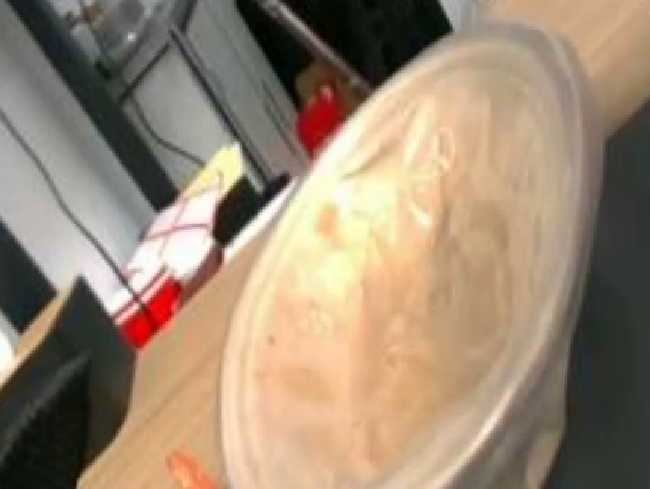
(1) Looking at this photo, is the spot at pixel (538, 486) or the spot at pixel (446, 438) farther from where the picture was taken? Answer in JSON.
Solution: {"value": "spot at pixel (538, 486)"}
(2) So which is further, the spot at pixel (182, 200) or the spot at pixel (38, 448)? Answer in JSON.
Solution: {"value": "spot at pixel (182, 200)"}
(3) depth of the spot at pixel (29, 149) relative to the spot at pixel (579, 229), how much more
[mm] Roughly is fine. Answer in JSON.
Solution: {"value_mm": 790}
